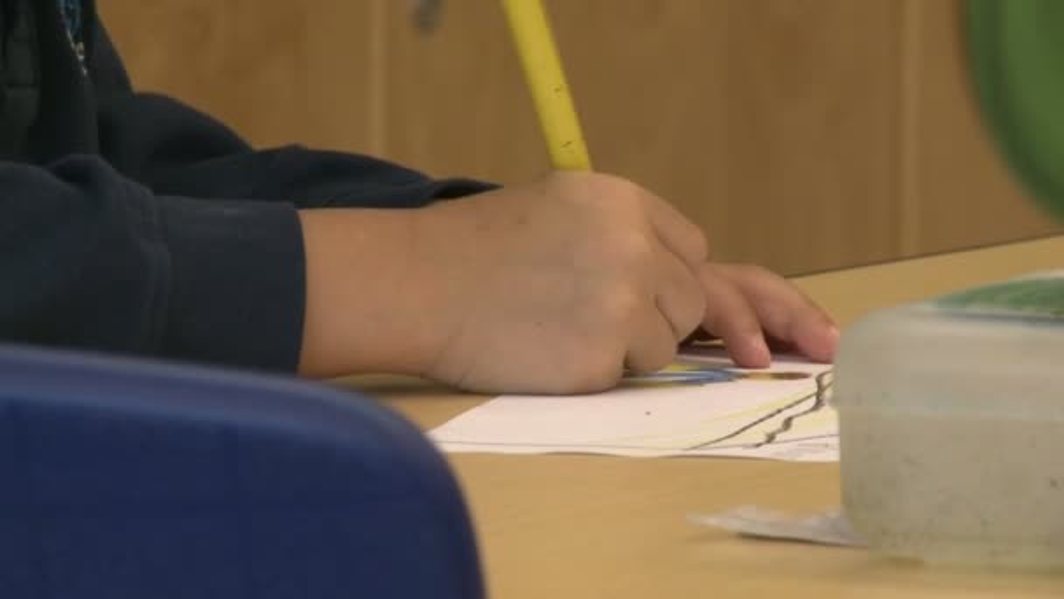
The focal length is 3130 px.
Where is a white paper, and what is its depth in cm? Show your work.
Position in the image: (667, 415)
Edge pixels: (429, 433), (828, 408)
Span in the image = sqrt((828 - 429)**2 + (433 - 408)**2) = 400 px
Physical span ~ 14.0 cm
Depth = focal length * physical span / span in the image = 3130 * 14.0 / 400 = 109.5 cm
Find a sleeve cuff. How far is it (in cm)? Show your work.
Position in the image: (235, 282)
Edge pixels: (217, 200), (252, 368)
Span in the image = sqrt((252 - 217)**2 + (368 - 200)**2) = 172 px
Physical span ~ 6.4 cm
Depth = focal length * physical span / span in the image = 3130 * 6.4 / 172 = 116.5 cm
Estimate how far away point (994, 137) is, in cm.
73.2
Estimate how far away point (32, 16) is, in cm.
140.4
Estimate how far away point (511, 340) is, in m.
1.191
